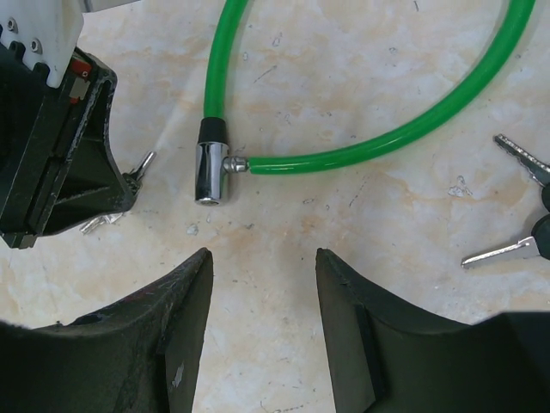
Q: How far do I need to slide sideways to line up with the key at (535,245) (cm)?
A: 14.1cm to the right
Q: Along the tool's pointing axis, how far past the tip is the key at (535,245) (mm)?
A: 17mm
